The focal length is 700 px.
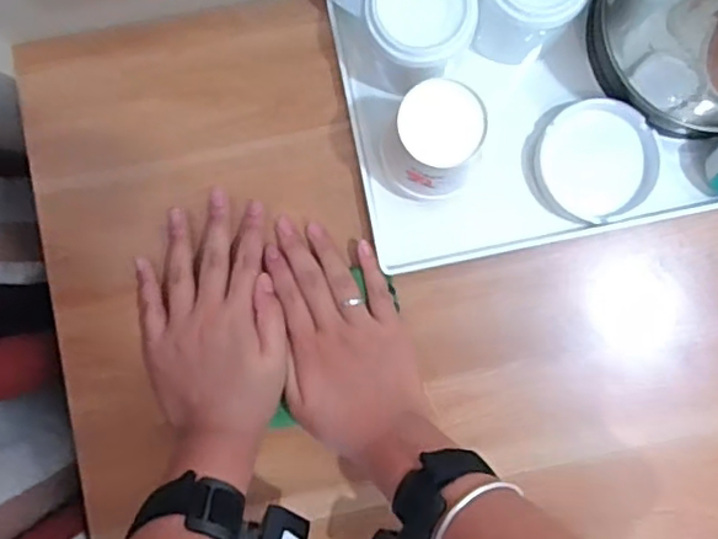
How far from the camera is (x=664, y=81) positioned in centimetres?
44.5

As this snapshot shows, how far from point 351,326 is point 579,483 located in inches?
7.94

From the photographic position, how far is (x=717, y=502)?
0.503 metres

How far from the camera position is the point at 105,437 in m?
0.512

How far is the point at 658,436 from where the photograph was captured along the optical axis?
502 mm

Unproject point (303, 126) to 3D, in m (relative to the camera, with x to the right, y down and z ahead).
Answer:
(-0.041, -0.106, 0.513)

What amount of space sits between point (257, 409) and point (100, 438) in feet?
0.413

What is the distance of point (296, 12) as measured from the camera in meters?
0.515

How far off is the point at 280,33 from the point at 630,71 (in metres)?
0.255

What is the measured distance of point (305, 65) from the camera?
51.4cm

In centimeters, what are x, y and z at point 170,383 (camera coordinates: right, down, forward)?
(-12.2, 7.3, 47.9)

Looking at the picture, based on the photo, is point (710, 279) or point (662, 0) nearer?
point (662, 0)

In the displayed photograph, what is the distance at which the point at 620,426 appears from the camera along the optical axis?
50.4 centimetres

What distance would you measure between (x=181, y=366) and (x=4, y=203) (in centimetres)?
28.7

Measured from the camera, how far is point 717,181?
1.541 feet

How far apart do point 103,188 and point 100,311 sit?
86mm

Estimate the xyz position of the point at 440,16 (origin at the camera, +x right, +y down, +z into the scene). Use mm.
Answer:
(50, -155, 415)

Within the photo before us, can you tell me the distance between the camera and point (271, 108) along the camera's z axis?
515 mm

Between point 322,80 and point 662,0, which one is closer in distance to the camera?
point 662,0

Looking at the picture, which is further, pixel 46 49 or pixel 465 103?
pixel 46 49

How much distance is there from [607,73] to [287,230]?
0.846 ft
